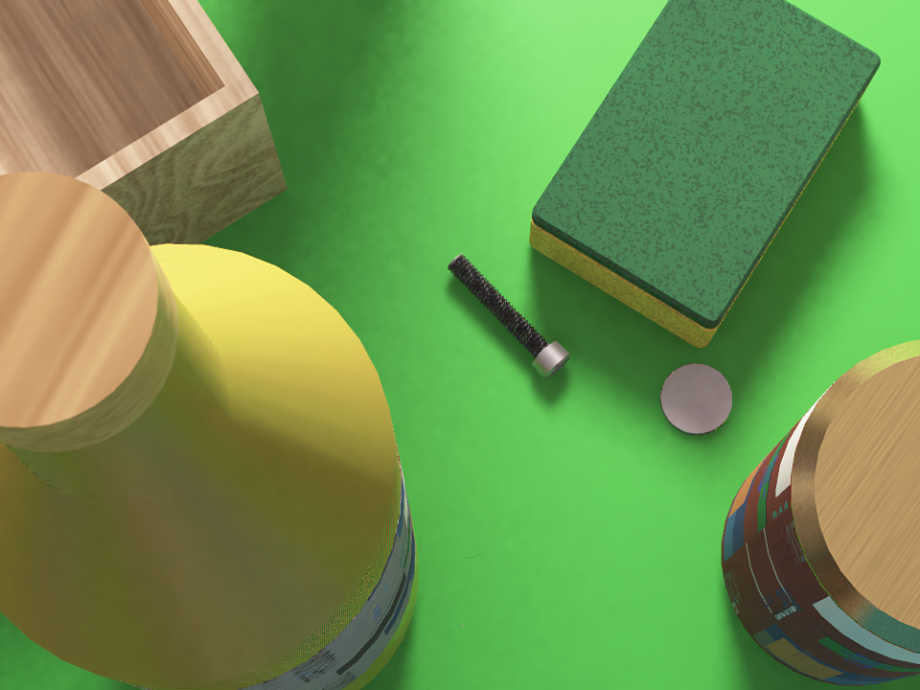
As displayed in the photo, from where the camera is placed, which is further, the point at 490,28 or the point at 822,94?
the point at 490,28

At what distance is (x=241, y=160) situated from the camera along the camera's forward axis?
501mm

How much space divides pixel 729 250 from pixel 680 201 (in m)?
0.018

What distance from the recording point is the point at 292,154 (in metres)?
0.545

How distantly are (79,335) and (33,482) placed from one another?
2.74 inches

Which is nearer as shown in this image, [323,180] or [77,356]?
[77,356]

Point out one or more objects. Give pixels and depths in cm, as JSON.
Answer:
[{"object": "sponge", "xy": [701, 156], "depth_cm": 51.3}, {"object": "bottle", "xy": [189, 460], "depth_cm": 27.5}]

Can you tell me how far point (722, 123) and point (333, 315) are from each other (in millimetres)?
204

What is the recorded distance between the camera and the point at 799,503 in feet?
1.323

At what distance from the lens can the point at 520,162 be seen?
54.4 cm

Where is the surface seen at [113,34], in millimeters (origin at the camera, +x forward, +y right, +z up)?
(549, -96, 86)

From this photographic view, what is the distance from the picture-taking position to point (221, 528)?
29.7cm

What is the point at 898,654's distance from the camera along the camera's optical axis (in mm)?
409

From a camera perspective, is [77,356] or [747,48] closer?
[77,356]

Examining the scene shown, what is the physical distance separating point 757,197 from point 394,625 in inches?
5.76

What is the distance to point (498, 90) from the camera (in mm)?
548

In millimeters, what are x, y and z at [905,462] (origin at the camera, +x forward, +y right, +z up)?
(402, 90, -24)

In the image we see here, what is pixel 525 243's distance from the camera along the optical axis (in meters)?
0.539
